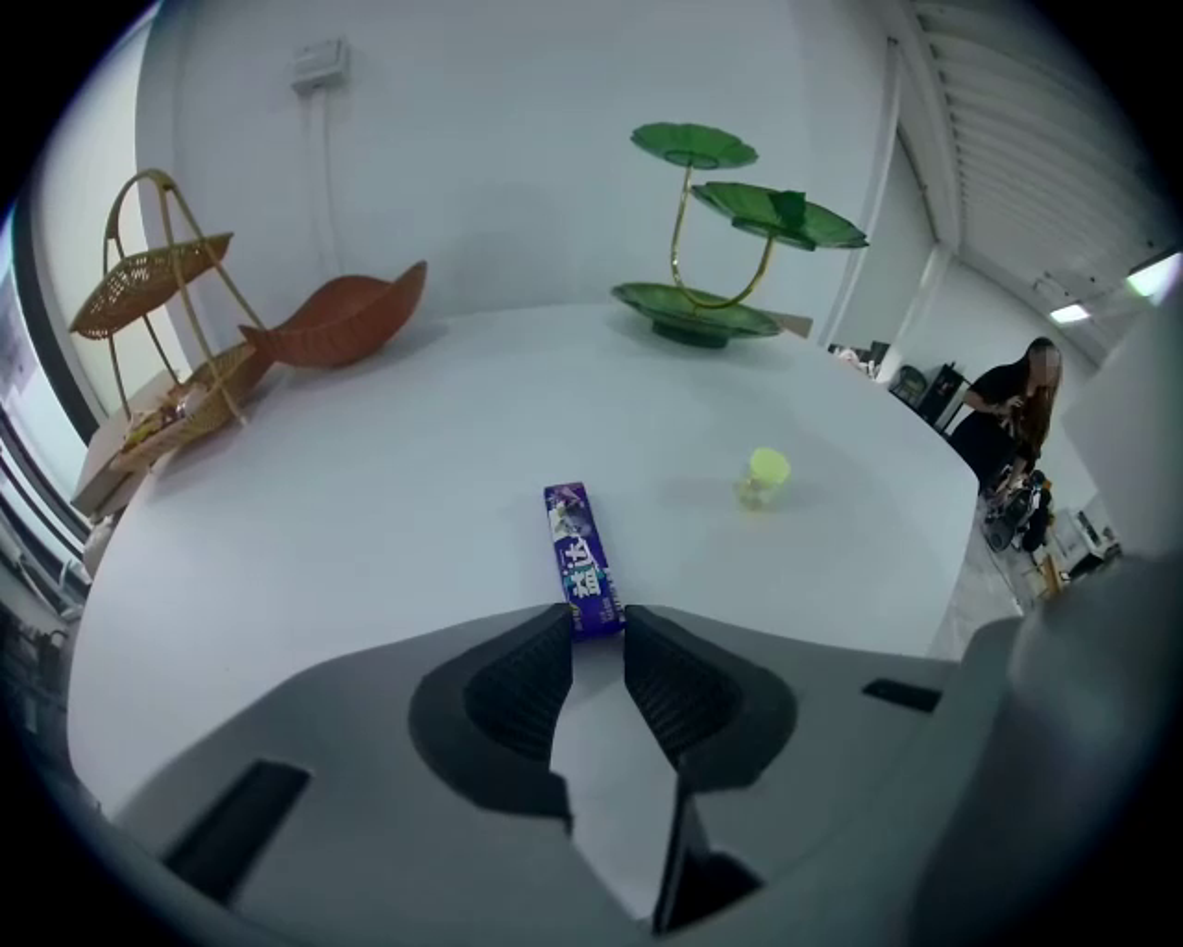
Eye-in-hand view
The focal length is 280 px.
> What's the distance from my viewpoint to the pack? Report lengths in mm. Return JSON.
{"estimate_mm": 117}
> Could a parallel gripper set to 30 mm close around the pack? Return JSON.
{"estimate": true}
